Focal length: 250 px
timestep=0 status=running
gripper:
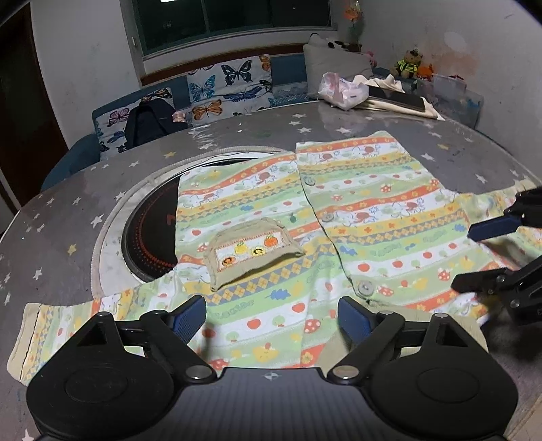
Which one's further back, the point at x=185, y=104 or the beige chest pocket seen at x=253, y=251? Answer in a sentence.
The more distant is the point at x=185, y=104.
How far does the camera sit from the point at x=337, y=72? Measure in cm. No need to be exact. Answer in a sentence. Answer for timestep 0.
Its depth is about 158 centimeters.
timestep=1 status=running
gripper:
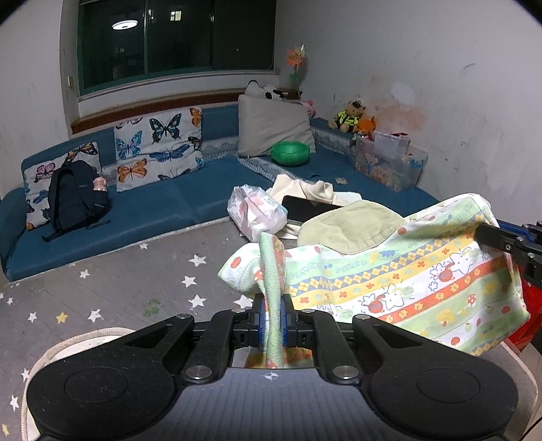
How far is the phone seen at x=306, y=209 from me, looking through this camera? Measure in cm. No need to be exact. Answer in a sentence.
The phone seen at x=306, y=209 sits about 53 centimeters away.
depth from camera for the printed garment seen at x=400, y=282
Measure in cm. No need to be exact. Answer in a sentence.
The depth is 19 centimeters.
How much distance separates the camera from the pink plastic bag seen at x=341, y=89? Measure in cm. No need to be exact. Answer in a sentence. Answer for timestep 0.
The depth is 48 centimeters.
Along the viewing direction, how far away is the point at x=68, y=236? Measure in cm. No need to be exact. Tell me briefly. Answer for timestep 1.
Close to 96 centimeters.
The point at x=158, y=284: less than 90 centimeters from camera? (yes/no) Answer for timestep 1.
Yes
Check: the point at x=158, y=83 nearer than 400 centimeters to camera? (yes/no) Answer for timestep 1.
Yes
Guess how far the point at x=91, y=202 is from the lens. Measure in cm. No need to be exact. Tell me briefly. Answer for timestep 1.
Roughly 101 centimeters.
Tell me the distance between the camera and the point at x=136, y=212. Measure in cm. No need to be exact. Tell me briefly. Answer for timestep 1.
Around 116 centimeters.
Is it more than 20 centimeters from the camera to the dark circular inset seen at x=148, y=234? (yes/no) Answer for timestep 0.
Yes
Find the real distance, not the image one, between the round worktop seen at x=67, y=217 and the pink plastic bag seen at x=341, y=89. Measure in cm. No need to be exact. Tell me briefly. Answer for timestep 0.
Estimated: 62 centimeters.
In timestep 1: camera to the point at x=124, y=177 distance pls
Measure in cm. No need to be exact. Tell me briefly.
Estimated at 137 centimeters.
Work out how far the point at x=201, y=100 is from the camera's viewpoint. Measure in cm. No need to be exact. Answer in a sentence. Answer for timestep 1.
Its depth is about 177 centimeters.
